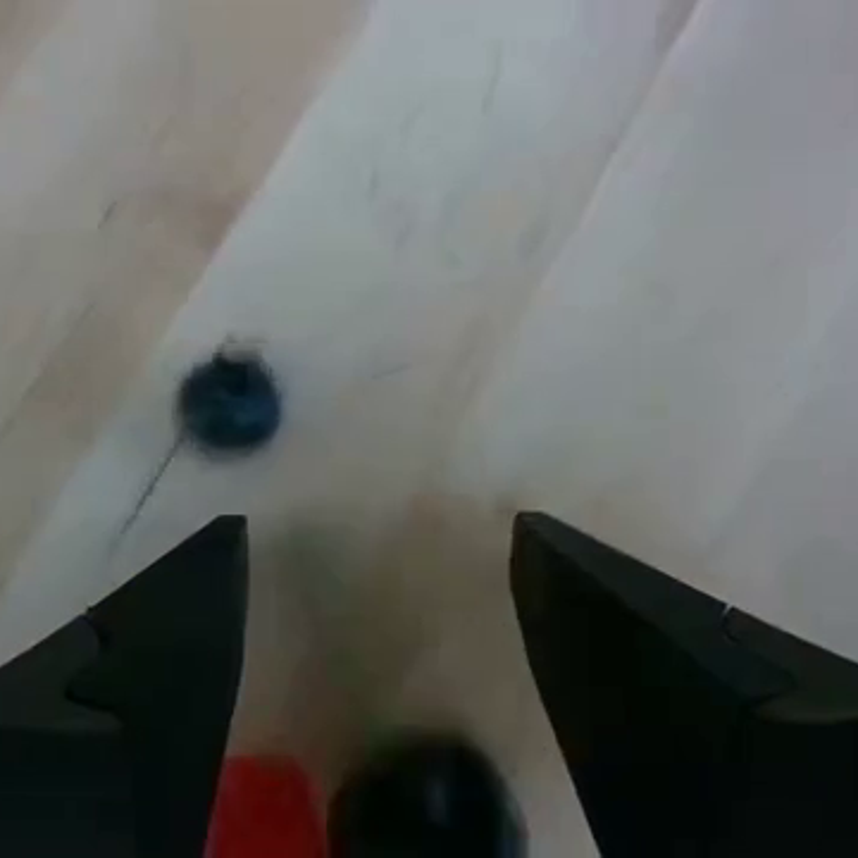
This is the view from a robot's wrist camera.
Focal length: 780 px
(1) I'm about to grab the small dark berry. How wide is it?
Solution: roughly 0.015 m
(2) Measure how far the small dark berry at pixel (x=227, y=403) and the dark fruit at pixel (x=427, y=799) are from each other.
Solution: roughly 0.059 m
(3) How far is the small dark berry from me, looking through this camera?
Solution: roughly 0.108 m
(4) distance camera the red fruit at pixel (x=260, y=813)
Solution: roughly 0.103 m
